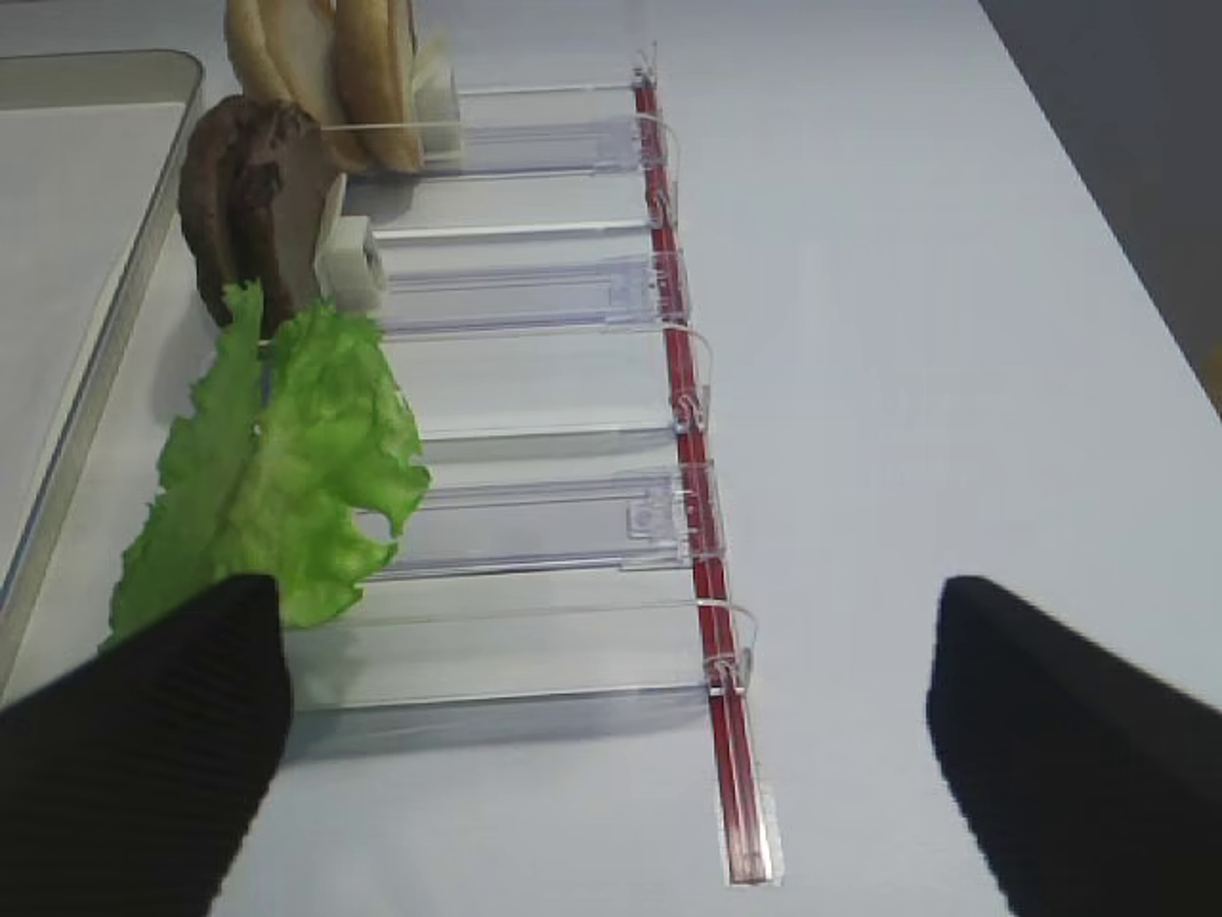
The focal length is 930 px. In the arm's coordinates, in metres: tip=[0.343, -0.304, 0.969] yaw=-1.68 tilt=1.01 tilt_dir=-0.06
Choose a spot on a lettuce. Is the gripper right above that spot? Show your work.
Lettuce: at (264, 482)
Spot straight below the gripper: (651, 880)
Error right in the picture ≈ -0.108 m
Error up in the picture ≈ 0.095 m
Picture right, in the arm's axes = (cos(yaw), sin(yaw)) = (cos(-1.68), sin(-1.68)) = (-0.109, -0.994)
Picture up, in the arm's axes = (-sin(yaw), cos(yaw)) = (0.994, -0.109)
Move = error right * picture right + error up * picture up = -0.108 * (-0.109, -0.994) + 0.095 * (0.994, -0.109) = (0.106, 0.097) m
Target = tip + move = (0.343, -0.304) + (0.106, 0.097) = (0.449, -0.207) m
Distance to move = sqrt(0.106^2 + 0.097^2) = 0.144 m
Lined up (within 0.02 m)? 0.144 >= 0.02, so no
